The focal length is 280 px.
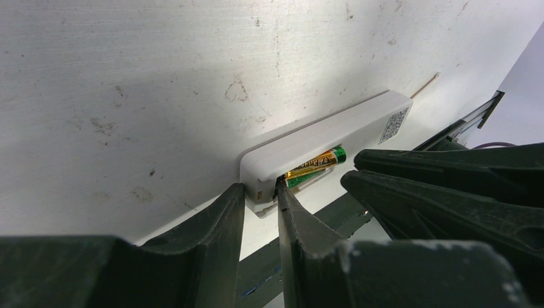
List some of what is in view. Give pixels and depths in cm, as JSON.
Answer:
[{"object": "white remote control", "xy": [333, 128], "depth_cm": 16.8}, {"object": "gold-orange battery", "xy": [314, 163], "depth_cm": 15.4}]

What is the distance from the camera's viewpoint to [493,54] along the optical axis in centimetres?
37.4

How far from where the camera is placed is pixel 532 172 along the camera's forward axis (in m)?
0.11

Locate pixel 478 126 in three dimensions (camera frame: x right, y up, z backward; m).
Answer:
(0.499, 0.074, -0.657)

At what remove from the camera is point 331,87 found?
16.5 centimetres

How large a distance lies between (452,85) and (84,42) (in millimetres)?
372

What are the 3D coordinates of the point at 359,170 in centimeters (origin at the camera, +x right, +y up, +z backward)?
(5.3, -0.8, -16.5)

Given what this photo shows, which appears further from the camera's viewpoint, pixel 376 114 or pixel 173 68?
pixel 376 114

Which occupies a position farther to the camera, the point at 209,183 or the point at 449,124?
the point at 449,124

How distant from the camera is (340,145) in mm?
167

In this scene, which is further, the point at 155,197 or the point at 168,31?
the point at 155,197

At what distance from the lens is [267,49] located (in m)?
0.12

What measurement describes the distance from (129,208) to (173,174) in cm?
2.3

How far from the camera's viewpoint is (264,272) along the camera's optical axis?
26.1cm

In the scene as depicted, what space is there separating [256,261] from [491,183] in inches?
6.94

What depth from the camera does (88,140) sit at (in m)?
0.09

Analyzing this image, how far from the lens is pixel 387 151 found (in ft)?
0.50

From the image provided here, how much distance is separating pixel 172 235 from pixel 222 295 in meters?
0.02
